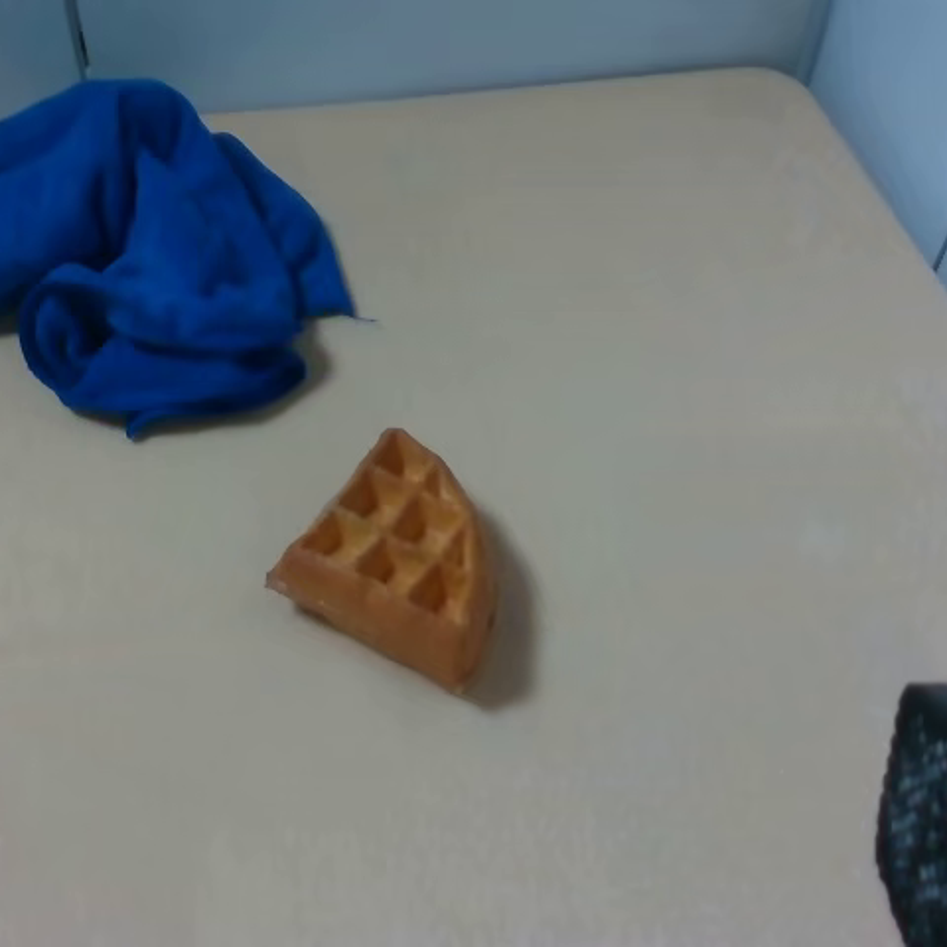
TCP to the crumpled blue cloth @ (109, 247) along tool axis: 43.0 centimeters
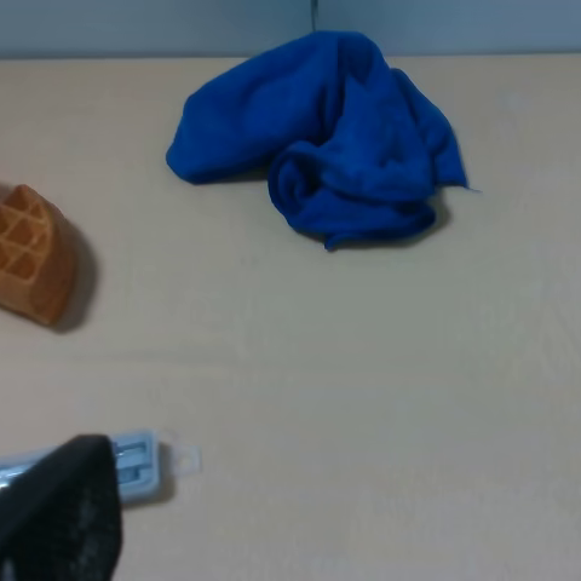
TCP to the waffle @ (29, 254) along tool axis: 33.8 centimeters
